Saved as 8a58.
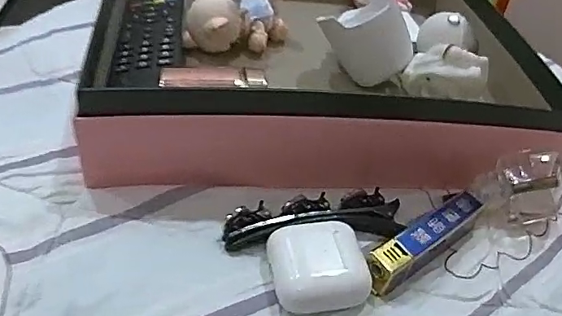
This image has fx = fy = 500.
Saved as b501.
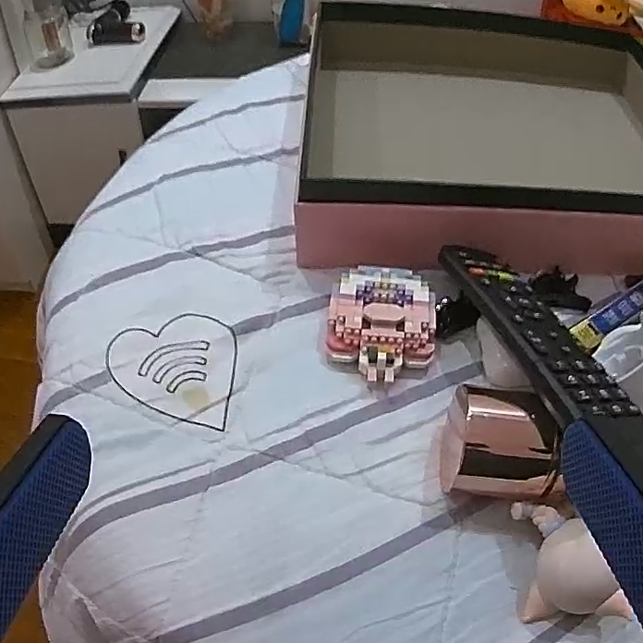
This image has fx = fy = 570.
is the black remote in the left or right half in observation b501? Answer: Right.
